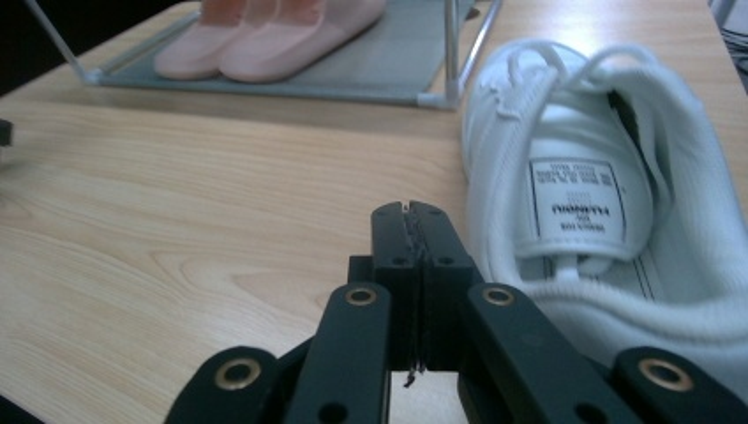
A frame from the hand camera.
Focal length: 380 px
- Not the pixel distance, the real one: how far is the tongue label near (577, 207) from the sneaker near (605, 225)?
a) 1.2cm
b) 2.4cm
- a)
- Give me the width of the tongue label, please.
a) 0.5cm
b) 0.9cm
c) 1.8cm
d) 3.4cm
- d)
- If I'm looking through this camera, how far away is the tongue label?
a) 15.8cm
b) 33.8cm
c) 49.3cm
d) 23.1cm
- a)
